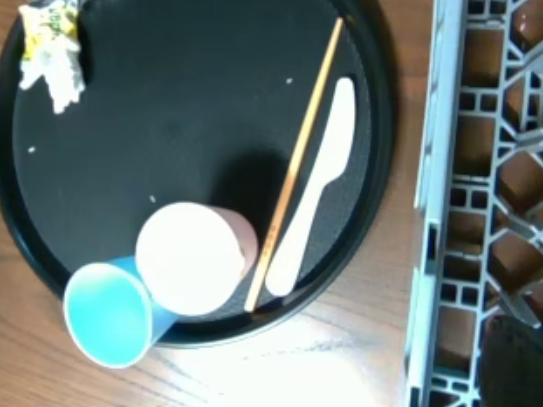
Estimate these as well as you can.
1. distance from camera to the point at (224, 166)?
It's roughly 46.7 centimeters from the lens.
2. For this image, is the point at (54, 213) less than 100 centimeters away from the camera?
Yes
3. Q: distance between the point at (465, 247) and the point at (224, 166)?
18.9 centimeters
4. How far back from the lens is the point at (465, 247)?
It's 42.6 centimeters away.
